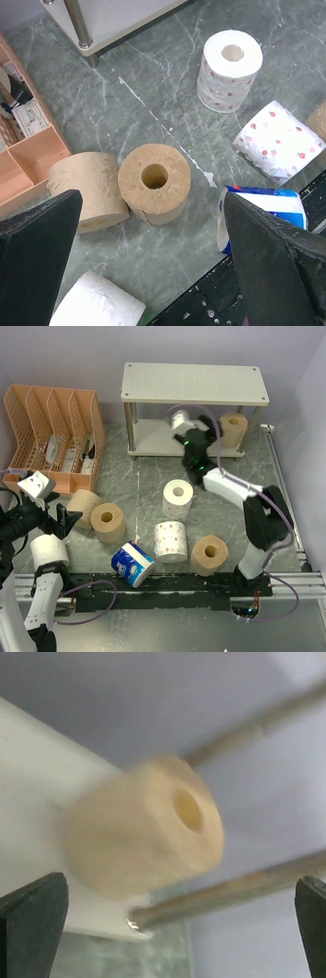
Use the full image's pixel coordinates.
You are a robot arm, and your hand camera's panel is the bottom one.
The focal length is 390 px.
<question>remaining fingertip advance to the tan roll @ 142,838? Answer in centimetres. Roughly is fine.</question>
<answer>About 12 cm along the axis.</answer>
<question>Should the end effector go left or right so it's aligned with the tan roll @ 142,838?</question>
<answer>Left!</answer>
